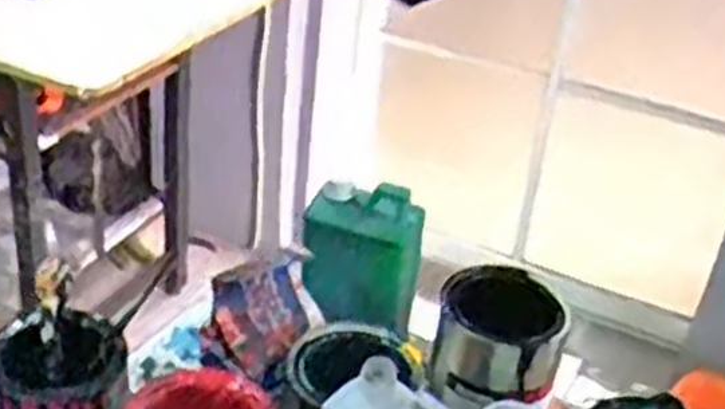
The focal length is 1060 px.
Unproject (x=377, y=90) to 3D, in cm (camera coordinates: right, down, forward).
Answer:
(3.0, -25.1, 242.0)

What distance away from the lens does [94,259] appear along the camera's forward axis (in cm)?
230.4

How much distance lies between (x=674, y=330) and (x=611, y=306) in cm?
15.1

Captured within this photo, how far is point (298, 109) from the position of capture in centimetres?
245.0

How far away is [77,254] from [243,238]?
446 mm

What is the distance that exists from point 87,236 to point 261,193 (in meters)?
0.457

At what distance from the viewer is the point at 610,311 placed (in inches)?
101.38

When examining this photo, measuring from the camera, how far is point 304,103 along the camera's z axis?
245.7cm

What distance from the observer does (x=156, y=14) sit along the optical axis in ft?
7.158

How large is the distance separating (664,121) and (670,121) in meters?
0.013

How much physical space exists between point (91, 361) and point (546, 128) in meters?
1.618

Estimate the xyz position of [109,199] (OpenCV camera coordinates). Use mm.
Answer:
(-540, -11, 2242)

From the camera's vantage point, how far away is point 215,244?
2.568 meters

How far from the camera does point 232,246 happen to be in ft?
8.452

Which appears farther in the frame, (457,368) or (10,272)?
(10,272)

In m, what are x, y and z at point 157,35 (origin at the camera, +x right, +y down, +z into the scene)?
(-0.416, -0.339, 2.167)

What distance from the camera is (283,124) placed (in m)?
2.439

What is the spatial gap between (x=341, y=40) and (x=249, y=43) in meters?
0.195

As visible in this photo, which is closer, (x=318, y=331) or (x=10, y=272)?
(x=318, y=331)

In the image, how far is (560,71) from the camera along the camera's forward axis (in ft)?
7.117
